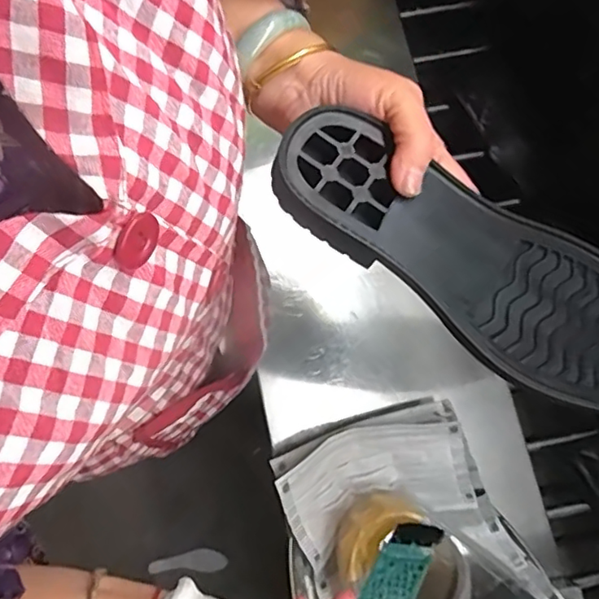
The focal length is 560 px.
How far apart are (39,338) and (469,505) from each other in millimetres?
437

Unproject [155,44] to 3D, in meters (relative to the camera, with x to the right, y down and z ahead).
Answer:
(-0.058, -0.103, 0.215)

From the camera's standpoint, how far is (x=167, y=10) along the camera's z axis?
213 millimetres

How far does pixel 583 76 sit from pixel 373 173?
0.39 meters

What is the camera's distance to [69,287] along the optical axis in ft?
0.65

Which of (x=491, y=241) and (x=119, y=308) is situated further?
(x=491, y=241)

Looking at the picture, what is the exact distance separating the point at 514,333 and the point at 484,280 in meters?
0.03

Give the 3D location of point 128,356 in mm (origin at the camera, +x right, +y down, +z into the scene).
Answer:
(-70, 22, 226)

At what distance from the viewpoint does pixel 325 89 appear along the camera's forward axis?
315 mm

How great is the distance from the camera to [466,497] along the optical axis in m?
0.52

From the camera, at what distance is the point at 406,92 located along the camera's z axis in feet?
0.99

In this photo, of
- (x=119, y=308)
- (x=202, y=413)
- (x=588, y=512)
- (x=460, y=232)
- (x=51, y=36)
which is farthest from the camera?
(x=588, y=512)

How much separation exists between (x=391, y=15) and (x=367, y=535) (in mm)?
556

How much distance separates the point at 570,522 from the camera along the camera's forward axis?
62.2 centimetres

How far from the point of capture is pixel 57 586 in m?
0.30

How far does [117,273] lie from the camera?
21.6 centimetres

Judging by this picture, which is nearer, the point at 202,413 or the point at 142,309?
the point at 142,309

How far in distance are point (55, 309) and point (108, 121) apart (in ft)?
0.23

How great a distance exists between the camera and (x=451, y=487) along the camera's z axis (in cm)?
51.8

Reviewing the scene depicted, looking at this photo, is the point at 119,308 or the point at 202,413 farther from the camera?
the point at 202,413

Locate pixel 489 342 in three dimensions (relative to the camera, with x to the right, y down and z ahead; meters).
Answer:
(0.096, 0.020, 0.305)

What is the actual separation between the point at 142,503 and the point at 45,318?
1.01 metres

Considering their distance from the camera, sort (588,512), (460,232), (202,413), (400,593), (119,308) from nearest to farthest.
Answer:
(119,308), (460,232), (400,593), (202,413), (588,512)
